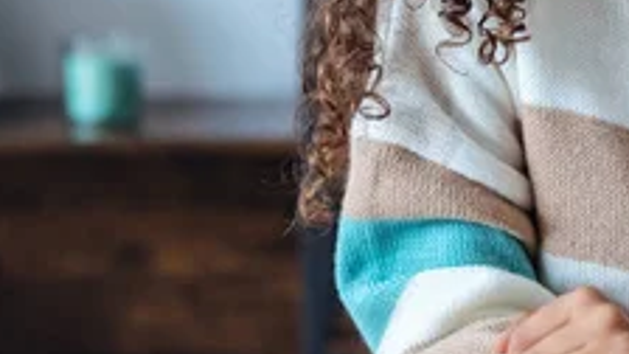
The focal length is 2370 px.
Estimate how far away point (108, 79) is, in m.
2.834
